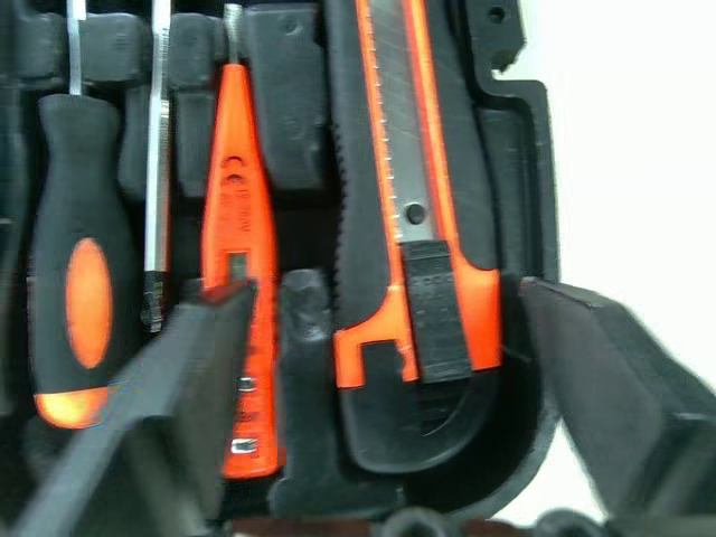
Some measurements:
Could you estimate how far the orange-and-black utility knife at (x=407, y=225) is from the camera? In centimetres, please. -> 10.4 centimetres.
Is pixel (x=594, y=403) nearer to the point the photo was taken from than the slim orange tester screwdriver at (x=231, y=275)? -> Yes.
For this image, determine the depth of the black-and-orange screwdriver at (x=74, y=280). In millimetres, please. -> 105 millimetres.
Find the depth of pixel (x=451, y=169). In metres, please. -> 0.106 metres.
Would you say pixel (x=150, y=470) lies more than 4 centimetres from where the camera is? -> Yes.
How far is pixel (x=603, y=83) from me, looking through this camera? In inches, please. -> 5.5 inches.
